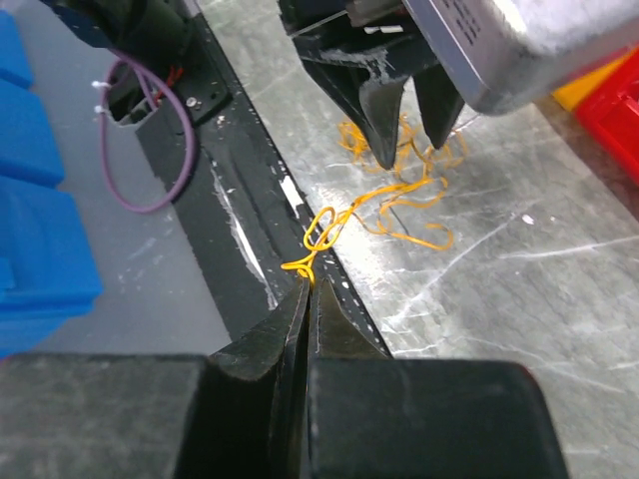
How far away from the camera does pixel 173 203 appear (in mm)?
386

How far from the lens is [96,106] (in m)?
0.448

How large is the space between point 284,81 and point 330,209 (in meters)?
0.133

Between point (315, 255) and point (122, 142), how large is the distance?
0.866 ft

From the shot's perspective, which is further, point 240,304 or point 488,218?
point 240,304

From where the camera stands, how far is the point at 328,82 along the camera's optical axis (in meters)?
0.202

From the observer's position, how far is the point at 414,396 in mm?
32

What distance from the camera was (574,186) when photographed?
0.265 m

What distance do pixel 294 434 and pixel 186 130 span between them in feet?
1.218

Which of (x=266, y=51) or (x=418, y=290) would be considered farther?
(x=266, y=51)

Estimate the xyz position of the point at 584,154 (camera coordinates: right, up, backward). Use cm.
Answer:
(17.6, 5.7, -26.5)

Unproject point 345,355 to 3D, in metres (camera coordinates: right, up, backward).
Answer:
(0.004, -0.023, -0.077)

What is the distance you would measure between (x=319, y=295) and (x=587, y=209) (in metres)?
0.229

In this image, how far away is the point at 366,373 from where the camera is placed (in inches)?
1.29

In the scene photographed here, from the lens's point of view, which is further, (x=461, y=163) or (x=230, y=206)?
(x=230, y=206)

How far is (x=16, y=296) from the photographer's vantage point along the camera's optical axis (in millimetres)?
326

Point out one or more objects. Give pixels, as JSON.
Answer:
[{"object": "yellow cable", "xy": [319, 239]}]

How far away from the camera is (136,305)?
389 mm
